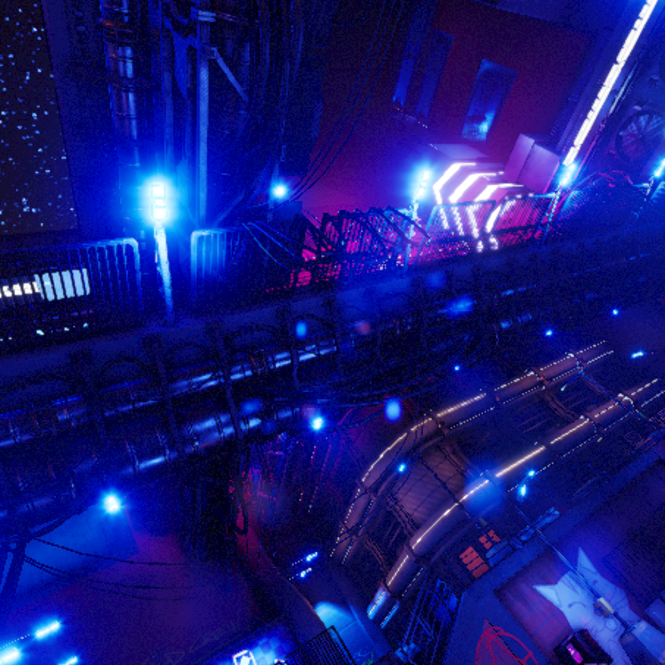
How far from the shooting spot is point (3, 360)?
946cm

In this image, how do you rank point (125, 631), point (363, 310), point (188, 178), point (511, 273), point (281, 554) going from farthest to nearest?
point (281, 554), point (125, 631), point (511, 273), point (363, 310), point (188, 178)

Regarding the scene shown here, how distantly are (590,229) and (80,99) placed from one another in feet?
66.1

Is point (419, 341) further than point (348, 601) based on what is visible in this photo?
No

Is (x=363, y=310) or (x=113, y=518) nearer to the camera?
(x=363, y=310)

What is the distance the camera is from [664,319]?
34.8 meters

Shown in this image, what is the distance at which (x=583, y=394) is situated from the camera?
3390 centimetres

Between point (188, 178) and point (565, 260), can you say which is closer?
point (188, 178)

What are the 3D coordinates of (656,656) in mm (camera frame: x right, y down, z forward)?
(9468, 9491, 12892)

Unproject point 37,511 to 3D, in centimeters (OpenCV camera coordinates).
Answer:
(-628, 385, 988)

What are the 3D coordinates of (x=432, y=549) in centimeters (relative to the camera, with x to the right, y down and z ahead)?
(531, 1161, 2408)

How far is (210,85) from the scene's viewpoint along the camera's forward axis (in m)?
11.0

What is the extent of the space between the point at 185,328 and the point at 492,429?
23.4m

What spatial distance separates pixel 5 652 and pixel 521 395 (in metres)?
29.1

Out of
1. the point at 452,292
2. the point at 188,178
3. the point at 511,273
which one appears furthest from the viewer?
the point at 511,273

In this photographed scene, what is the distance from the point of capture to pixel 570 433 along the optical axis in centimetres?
2842

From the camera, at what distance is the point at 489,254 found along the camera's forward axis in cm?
1774

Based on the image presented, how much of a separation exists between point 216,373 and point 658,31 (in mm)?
41531

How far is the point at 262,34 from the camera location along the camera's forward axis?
9.07 metres

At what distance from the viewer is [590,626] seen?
1438cm

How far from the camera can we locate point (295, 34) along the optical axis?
8.58 meters

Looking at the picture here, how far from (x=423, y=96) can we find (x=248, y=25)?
59.1 metres

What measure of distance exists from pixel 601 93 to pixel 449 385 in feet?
84.8
